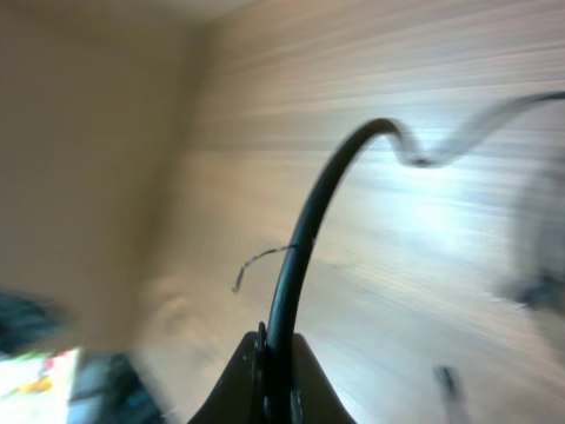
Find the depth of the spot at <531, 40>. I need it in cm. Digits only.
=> 32.5
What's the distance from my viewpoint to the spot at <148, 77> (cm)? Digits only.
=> 81.0
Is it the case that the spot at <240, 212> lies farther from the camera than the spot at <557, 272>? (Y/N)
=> Y
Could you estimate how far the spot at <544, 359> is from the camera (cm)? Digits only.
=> 29.0
